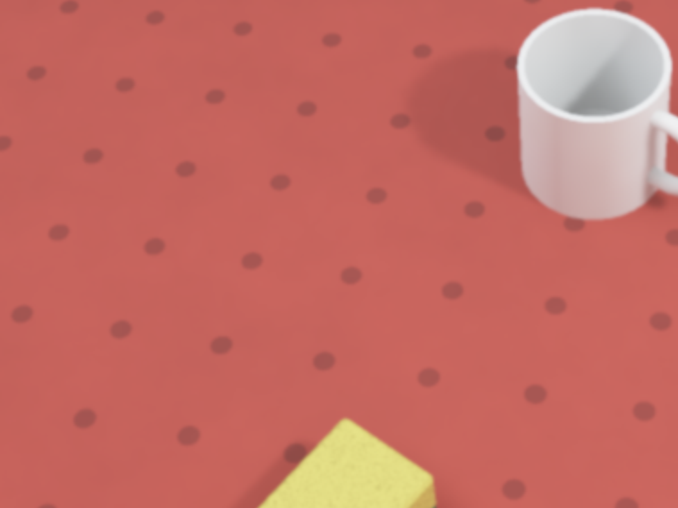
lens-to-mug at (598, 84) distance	98.3 centimeters
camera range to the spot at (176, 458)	89.5 centimeters
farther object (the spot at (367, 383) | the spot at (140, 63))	the spot at (140, 63)
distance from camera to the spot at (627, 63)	96.0 centimeters
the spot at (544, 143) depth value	92.4 centimeters
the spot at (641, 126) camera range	90.4 centimeters
